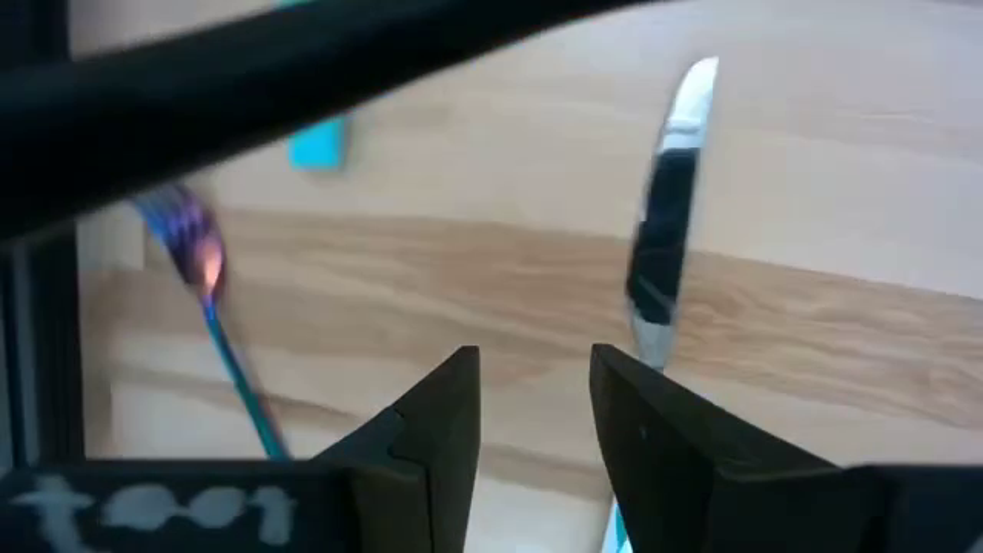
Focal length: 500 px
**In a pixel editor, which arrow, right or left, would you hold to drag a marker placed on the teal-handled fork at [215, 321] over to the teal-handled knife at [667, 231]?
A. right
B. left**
A

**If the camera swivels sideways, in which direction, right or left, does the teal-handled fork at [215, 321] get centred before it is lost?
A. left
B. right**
A

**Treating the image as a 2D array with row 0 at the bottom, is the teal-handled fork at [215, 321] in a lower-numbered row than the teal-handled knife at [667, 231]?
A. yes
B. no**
A

